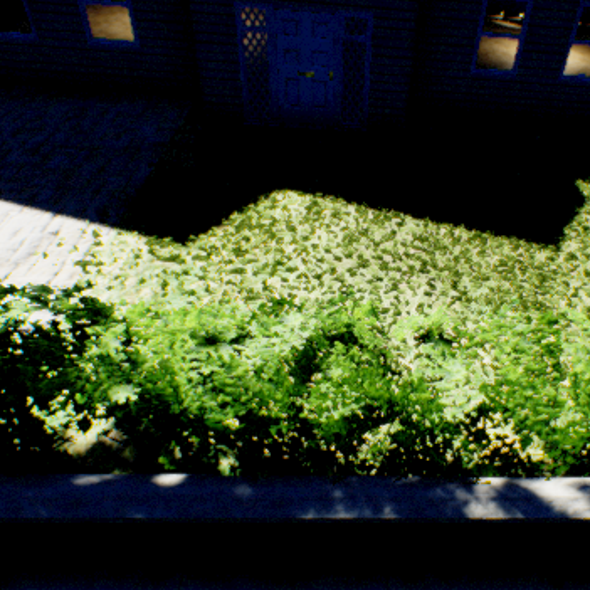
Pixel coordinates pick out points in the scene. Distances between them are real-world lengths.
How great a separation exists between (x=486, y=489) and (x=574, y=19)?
34.6ft

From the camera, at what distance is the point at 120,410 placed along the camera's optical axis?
3.98 m

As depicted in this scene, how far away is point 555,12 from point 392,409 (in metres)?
10.4

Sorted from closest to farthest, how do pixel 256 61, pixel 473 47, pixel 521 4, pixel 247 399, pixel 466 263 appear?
pixel 247 399 → pixel 466 263 → pixel 473 47 → pixel 256 61 → pixel 521 4

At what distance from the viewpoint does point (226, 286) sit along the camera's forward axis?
7461 millimetres

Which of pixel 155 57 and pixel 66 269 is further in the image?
pixel 155 57

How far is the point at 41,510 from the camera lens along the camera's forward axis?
4.30m

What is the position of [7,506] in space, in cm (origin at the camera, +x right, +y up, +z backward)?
(-201, -153, -433)

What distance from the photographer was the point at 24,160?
33.6 feet

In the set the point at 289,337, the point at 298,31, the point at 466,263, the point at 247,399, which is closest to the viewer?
the point at 247,399

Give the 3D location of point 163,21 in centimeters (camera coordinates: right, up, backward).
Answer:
(-252, 556, -1159)

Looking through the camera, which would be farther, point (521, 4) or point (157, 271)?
point (521, 4)

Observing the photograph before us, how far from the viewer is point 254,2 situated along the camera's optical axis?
33.0 ft

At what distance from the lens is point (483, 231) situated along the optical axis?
8.31m

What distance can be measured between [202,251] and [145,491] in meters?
4.30

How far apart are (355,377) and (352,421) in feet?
1.23

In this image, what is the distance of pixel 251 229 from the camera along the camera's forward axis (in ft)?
27.6

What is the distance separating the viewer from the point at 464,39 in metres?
10.9

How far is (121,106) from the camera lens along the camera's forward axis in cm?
1210

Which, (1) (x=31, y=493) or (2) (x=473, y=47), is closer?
(1) (x=31, y=493)

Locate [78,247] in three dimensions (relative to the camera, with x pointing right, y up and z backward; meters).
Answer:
(-2.88, 0.65, -8.11)

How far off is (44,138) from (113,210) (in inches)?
120

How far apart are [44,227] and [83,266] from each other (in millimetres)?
1243
